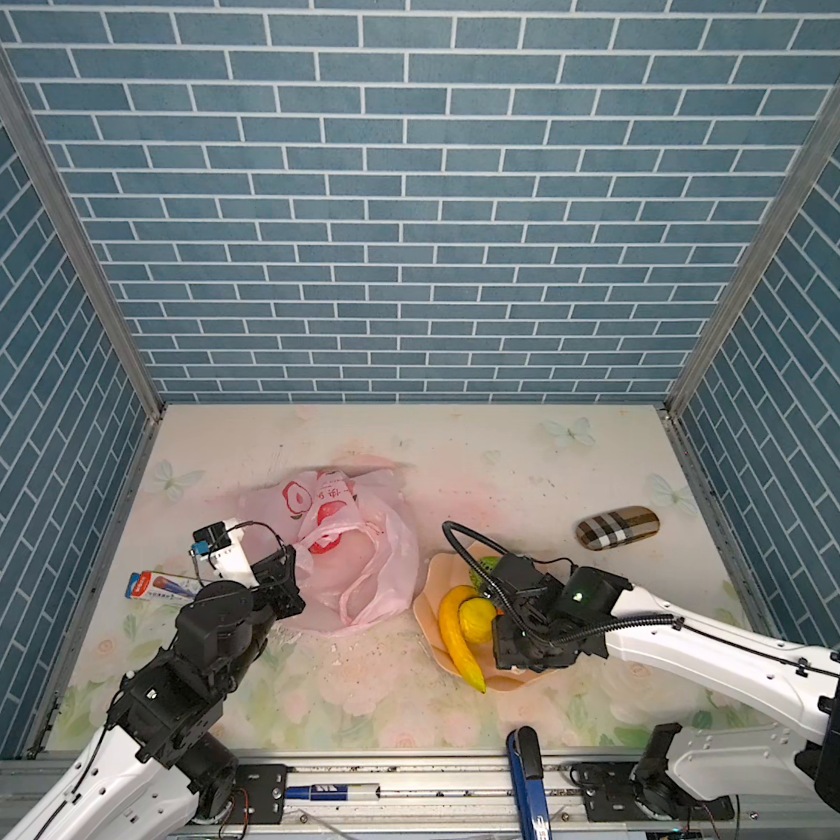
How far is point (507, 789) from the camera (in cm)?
76.7
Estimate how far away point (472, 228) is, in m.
0.95
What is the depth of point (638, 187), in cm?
90.0
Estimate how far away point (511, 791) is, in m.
0.76
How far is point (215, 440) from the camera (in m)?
1.18
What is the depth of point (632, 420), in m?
1.23
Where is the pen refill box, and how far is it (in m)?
(138, 583), 0.941 m
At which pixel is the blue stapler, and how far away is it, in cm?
(524, 742), 76.4 cm
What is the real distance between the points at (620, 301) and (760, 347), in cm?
25.9
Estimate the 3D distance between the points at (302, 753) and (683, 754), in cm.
50.6
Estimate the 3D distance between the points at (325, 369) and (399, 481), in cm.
30.3
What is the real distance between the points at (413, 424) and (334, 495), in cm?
36.5
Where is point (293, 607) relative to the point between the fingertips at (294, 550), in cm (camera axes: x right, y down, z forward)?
1.6, 5.2, -9.4
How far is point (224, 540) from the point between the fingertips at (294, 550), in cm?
12.6
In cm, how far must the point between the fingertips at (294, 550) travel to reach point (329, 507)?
15.9
